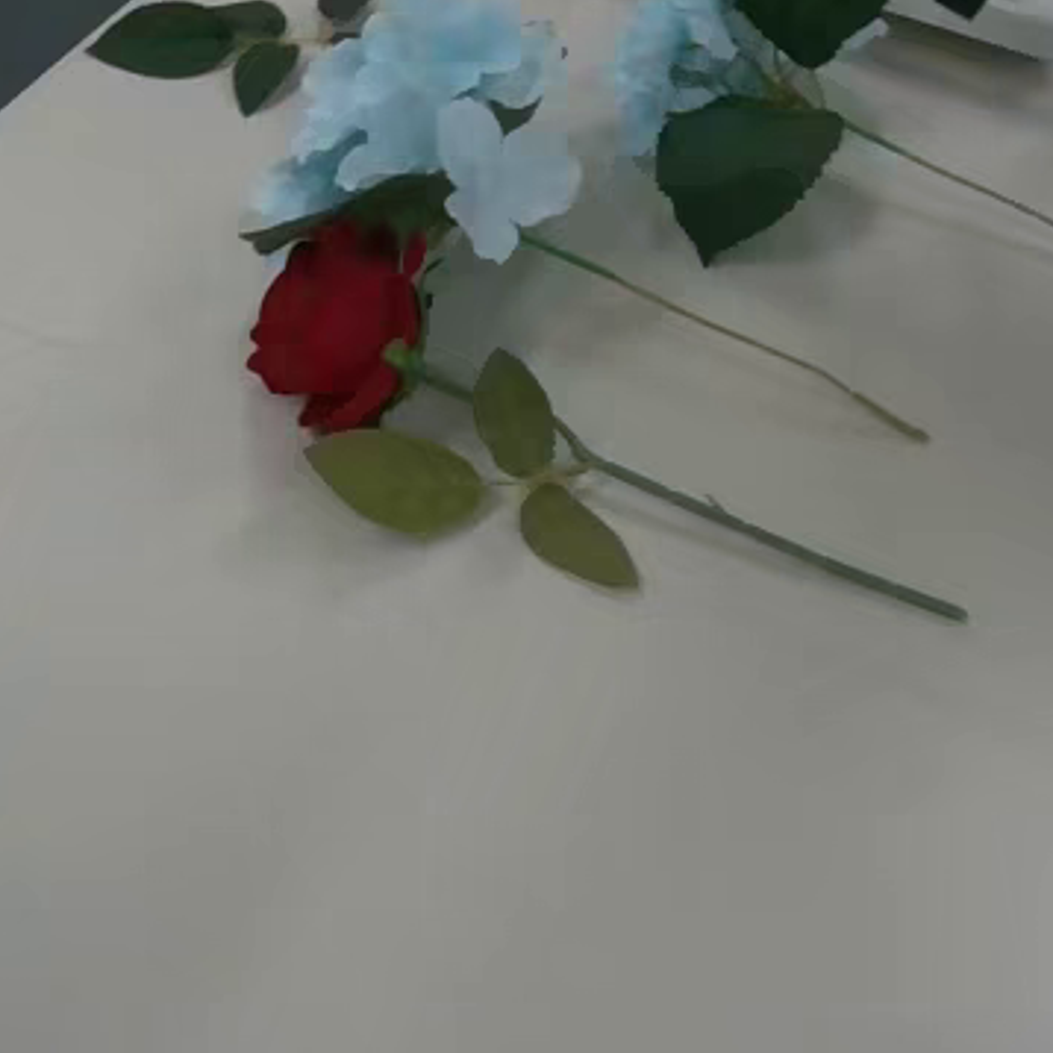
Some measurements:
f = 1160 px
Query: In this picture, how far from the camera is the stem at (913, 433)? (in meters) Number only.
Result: 0.522
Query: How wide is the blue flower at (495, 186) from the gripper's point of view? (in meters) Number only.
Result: 0.055
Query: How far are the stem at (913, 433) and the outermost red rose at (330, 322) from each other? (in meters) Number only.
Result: 0.262
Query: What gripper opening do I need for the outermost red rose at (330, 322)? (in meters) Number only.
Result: 0.052
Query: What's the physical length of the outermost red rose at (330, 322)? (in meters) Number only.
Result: 0.082
